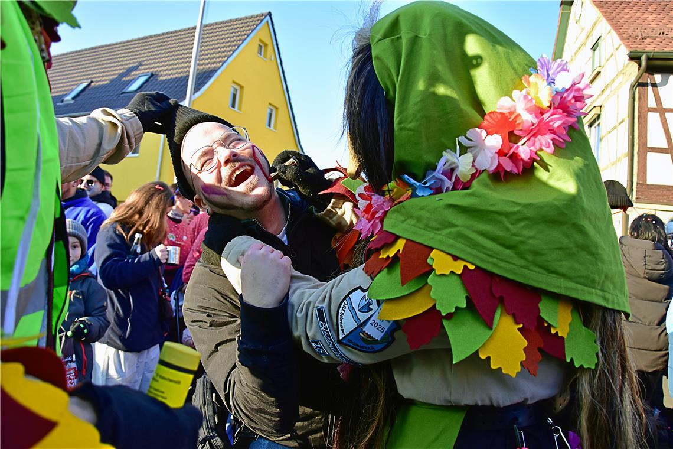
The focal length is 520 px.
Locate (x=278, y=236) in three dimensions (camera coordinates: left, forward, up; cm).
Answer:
(24, 213, -5)

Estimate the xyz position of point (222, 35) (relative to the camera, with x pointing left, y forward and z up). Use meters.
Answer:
(4.06, 18.53, 6.74)

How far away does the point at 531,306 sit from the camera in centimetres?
119

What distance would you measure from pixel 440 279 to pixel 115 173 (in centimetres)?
1645

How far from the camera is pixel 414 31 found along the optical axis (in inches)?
53.9

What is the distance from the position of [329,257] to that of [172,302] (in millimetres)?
3255

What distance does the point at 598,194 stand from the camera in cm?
132

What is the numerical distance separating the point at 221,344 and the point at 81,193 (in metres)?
3.26

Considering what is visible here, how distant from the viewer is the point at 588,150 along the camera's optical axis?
135cm

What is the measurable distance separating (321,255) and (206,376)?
26.6 inches

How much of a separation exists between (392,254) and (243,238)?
1.81ft

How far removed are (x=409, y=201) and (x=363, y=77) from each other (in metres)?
0.42

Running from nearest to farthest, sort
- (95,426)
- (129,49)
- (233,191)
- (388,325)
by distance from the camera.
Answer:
1. (95,426)
2. (388,325)
3. (233,191)
4. (129,49)

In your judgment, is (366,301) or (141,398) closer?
(141,398)

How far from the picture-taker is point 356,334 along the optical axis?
124cm

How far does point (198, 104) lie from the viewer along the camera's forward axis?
1556 centimetres

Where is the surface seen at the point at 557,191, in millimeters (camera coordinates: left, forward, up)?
(-518, 1217, 77)

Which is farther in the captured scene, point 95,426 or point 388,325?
point 388,325

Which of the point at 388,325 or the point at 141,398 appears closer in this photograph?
the point at 141,398

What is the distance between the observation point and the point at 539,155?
4.21 feet

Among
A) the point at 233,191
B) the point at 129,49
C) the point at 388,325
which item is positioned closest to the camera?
the point at 388,325

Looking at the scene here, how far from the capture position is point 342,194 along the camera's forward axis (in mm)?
2004

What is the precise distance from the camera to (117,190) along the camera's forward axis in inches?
631
